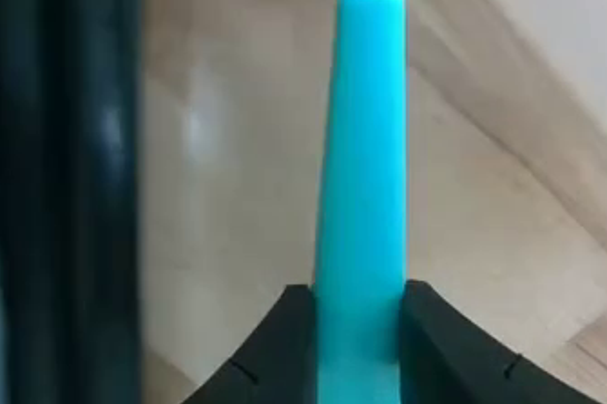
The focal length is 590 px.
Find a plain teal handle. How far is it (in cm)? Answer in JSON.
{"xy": [361, 194], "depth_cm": 9.3}
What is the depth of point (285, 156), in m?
0.121
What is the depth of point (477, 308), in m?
0.131
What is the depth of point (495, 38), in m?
0.116
